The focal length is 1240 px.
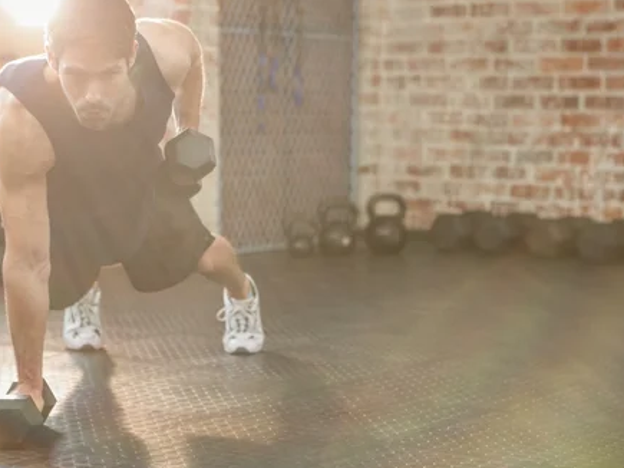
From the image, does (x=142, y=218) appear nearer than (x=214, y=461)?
No

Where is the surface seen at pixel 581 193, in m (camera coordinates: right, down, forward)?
(1.31, -0.20, 6.01)

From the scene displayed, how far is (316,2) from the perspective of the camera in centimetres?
623

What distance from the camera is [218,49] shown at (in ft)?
18.3

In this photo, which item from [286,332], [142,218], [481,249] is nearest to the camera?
[142,218]

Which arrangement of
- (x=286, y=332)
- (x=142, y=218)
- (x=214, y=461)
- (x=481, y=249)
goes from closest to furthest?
(x=214, y=461)
(x=142, y=218)
(x=286, y=332)
(x=481, y=249)

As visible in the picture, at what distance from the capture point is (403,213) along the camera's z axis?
19.2 ft

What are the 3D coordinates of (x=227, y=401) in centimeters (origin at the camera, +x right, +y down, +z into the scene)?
(-21, 42, 311)

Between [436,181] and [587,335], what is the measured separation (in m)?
2.48

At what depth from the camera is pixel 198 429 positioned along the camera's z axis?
2840 mm

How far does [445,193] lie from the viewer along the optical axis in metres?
6.40

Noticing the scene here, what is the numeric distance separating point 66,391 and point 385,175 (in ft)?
11.8

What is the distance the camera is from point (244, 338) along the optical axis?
12.0ft

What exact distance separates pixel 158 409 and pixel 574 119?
354cm

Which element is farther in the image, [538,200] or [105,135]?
[538,200]

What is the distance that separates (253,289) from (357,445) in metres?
1.01

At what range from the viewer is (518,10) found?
6103mm

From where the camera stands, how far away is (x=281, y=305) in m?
4.54

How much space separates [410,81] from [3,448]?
4.15 meters

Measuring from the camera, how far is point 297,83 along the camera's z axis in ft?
20.1

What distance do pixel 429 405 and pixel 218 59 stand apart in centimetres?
289

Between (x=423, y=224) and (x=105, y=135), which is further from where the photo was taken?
(x=423, y=224)

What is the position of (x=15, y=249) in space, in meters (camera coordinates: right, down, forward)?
(-0.65, 0.03, 2.71)
